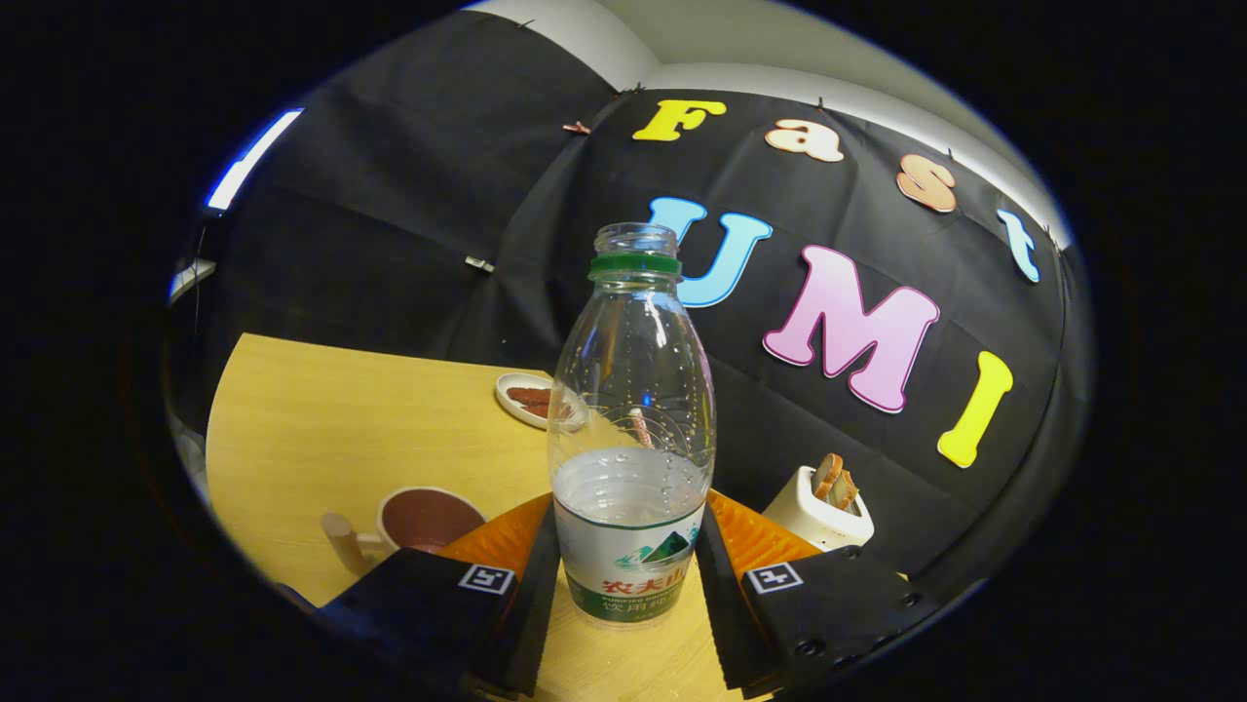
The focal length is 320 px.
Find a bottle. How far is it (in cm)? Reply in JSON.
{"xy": [629, 430], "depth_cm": 9.5}
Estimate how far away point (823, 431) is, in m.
0.533
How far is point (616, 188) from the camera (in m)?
0.846
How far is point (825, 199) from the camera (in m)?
0.564
